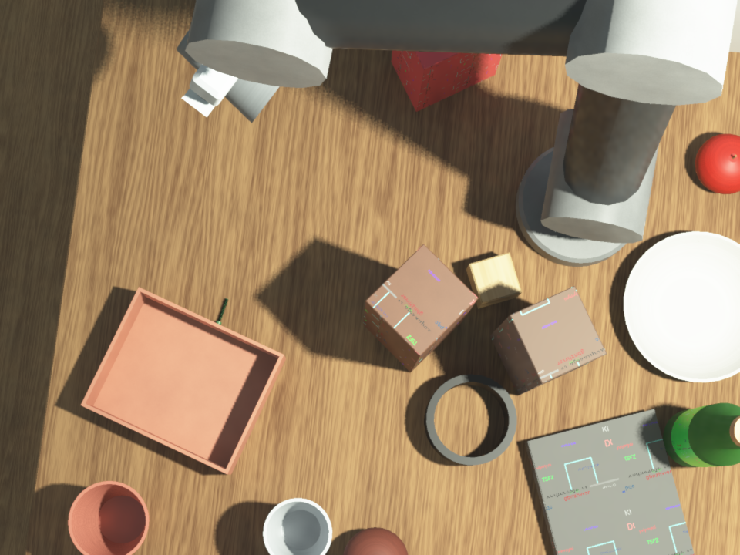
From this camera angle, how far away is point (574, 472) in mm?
1510

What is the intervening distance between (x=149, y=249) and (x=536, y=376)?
1.471 feet

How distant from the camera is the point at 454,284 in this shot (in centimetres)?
135.2

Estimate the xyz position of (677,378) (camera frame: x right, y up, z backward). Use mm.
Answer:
(314, -103, -1515)

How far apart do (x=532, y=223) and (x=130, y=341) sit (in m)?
0.44

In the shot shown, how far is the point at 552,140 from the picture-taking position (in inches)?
62.42

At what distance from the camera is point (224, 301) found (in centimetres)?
155.3

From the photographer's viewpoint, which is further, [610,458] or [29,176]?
[29,176]

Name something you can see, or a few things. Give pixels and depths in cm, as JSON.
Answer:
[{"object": "block", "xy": [493, 280], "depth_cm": 152.0}, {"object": "bowl", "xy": [687, 306], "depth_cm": 155.9}]

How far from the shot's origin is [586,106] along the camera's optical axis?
1107mm

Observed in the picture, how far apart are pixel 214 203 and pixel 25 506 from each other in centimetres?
92.3

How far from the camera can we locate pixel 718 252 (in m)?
1.55

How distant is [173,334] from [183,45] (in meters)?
0.41

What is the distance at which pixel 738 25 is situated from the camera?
1514 mm

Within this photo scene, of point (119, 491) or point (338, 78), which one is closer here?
point (119, 491)

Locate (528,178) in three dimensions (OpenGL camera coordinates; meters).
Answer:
(0.165, 0.103, -1.544)

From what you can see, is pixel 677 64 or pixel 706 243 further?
pixel 706 243

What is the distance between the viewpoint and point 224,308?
155.2 cm
